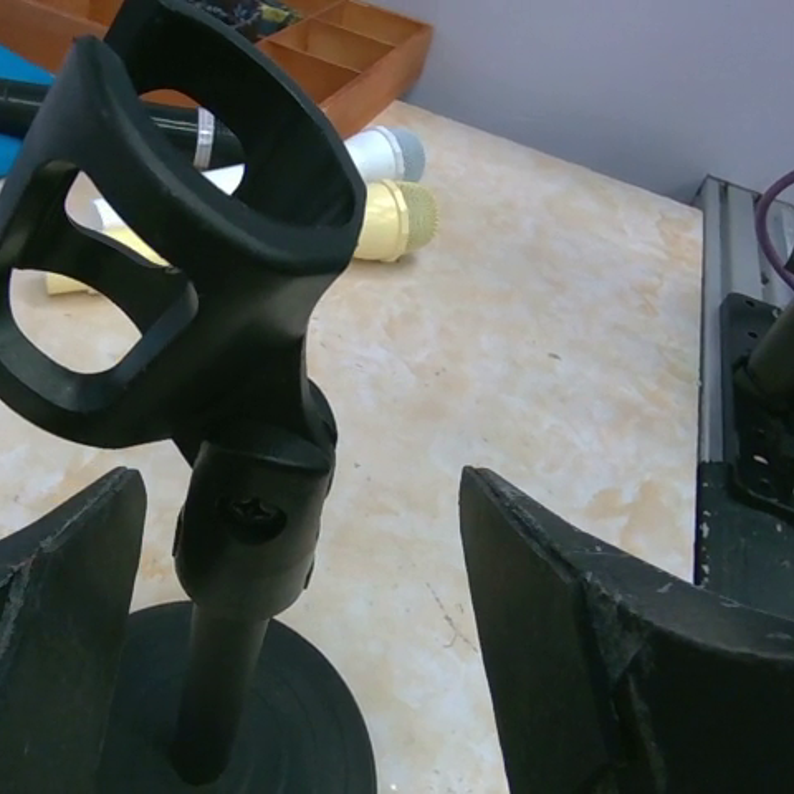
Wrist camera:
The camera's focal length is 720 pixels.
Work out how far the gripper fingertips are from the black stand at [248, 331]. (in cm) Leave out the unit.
7.3
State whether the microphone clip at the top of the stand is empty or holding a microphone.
The clip is empty.
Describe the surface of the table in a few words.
Cream tabletop with a tan, marble-like pattern
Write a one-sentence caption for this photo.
A black microphone stand stands between a gripper's dark fingers, with microphones and a wooden compartment box on the table behind it.
